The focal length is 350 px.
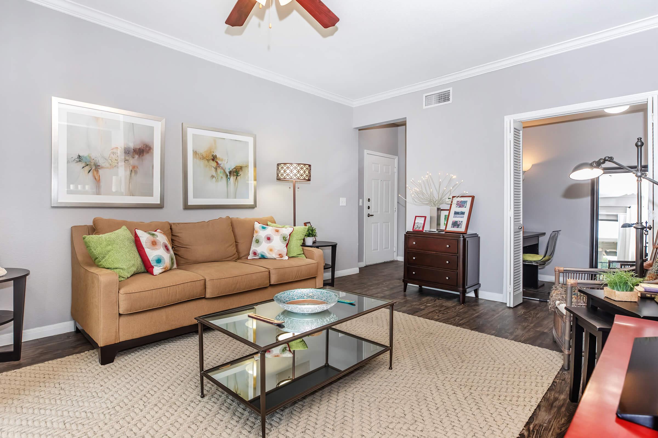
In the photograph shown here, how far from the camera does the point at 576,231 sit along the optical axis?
4816 millimetres

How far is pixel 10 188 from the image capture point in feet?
8.68

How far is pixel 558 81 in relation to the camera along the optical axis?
3574 mm

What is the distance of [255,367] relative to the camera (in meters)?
2.02

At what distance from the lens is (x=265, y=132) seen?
4.34m

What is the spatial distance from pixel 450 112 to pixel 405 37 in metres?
1.35

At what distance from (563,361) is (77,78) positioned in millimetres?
4321

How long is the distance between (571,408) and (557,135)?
173 inches

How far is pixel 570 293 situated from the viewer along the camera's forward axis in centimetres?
224

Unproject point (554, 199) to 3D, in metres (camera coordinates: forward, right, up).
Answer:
(5.01, 3.25, 0.28)

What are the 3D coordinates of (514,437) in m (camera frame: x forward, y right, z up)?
(1.62, 0.86, -1.02)

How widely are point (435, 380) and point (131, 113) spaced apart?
11.0ft

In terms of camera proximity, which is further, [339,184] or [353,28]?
[339,184]

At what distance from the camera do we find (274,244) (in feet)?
11.9

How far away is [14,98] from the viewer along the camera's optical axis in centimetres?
266

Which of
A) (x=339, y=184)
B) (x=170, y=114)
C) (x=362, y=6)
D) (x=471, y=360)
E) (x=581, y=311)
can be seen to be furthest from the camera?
(x=339, y=184)

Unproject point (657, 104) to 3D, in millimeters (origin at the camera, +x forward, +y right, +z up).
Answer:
(3057, 2887, 1008)

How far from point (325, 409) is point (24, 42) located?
344 centimetres

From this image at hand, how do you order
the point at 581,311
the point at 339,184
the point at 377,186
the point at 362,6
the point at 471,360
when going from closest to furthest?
the point at 581,311, the point at 471,360, the point at 362,6, the point at 339,184, the point at 377,186

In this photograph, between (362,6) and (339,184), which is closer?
(362,6)

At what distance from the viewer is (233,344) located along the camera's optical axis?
265 centimetres

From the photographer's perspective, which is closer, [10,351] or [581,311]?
[581,311]

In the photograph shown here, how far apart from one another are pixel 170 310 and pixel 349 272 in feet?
10.2
